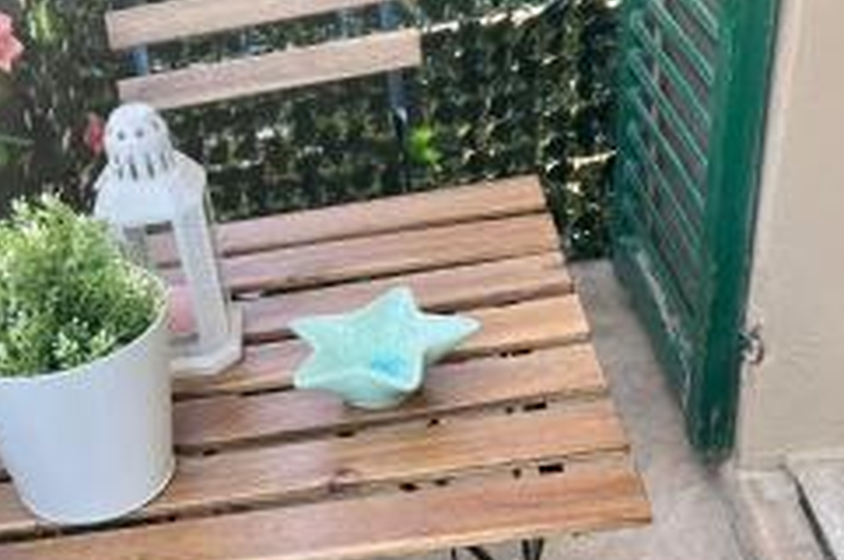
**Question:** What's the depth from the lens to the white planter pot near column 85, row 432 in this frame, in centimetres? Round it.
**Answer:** approx. 132 cm

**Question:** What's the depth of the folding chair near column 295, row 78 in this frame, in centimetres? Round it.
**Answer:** approx. 217 cm

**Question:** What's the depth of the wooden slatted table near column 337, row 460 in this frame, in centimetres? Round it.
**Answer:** approx. 141 cm

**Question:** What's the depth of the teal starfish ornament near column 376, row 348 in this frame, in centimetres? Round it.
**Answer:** approx. 148 cm

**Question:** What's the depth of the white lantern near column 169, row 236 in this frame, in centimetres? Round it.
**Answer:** approx. 150 cm

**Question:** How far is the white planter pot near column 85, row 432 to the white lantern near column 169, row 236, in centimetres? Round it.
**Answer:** approx. 25 cm

